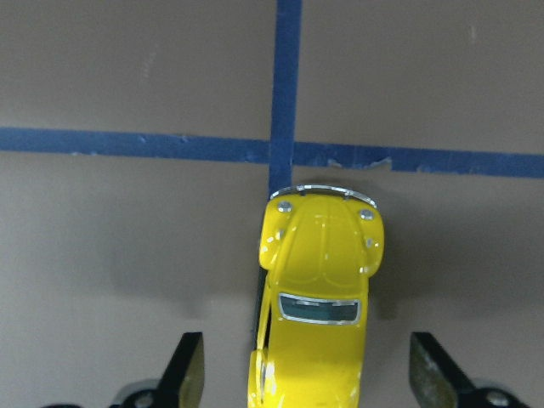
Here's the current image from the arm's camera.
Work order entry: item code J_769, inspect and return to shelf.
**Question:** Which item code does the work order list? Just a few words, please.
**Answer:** J_769

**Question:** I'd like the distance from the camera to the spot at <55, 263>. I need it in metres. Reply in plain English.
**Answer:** The spot at <55, 263> sits about 0.174 meters away.

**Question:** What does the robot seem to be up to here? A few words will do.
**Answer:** Reaching to grasp a toy

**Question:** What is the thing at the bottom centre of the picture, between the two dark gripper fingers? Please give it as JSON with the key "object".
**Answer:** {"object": "toy car"}

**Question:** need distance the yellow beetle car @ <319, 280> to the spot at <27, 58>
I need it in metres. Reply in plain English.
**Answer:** Around 0.146 meters, point to point.

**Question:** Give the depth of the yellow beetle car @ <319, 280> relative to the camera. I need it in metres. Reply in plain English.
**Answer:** Depth: 0.135 meters.

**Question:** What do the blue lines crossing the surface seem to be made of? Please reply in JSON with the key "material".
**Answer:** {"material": "adhesive tape"}

